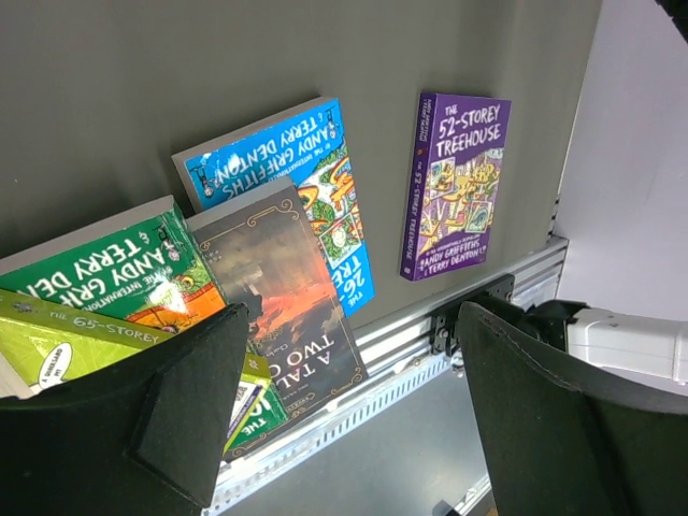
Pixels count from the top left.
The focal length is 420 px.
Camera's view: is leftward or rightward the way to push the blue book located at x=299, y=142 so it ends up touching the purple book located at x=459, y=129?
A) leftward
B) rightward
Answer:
B) rightward
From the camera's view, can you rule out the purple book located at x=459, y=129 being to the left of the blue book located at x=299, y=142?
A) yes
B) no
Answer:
A) yes
